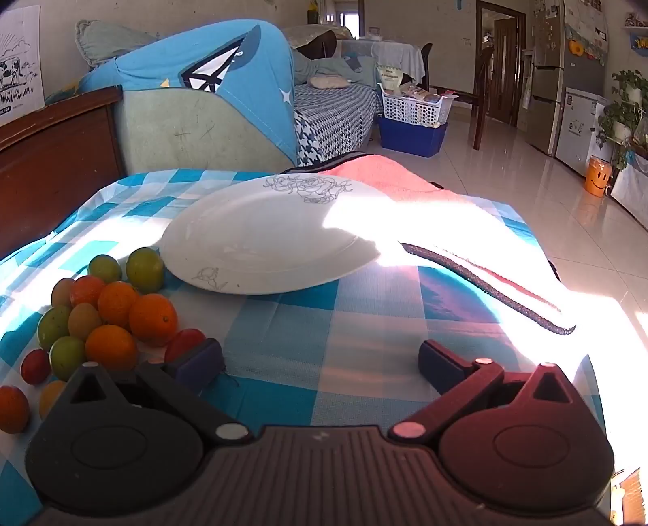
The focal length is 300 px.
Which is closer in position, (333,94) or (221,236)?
(221,236)

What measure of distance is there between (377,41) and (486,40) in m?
3.059

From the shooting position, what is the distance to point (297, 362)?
150mm

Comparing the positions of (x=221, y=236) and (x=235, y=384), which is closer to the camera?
(x=235, y=384)

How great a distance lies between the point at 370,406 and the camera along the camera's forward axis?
129 mm

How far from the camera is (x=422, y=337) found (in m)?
0.163

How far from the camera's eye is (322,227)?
0.251m

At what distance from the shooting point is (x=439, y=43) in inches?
126.30

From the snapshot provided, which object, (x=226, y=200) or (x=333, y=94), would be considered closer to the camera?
(x=226, y=200)

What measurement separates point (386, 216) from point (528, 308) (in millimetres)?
133

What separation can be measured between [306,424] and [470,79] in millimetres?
4860

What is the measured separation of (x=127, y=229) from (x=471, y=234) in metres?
0.337

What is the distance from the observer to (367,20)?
3.264m

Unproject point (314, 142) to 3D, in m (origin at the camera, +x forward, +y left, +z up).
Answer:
(0.475, 0.008, 0.218)

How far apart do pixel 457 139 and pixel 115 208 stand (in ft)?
7.847

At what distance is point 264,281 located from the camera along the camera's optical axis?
0.596ft

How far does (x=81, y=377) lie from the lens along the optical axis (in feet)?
0.207

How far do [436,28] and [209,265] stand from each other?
193.41 inches

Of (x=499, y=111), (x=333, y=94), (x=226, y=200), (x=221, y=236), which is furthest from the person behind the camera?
(x=499, y=111)

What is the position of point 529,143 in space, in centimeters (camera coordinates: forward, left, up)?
(243.2, -223.7, 136.9)

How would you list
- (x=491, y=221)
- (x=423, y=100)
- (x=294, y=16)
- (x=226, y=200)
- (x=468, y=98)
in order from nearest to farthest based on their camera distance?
1. (x=491, y=221)
2. (x=226, y=200)
3. (x=423, y=100)
4. (x=468, y=98)
5. (x=294, y=16)

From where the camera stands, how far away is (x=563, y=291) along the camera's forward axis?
16.3 centimetres

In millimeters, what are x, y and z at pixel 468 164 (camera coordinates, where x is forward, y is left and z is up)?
(1536, -872, 633)
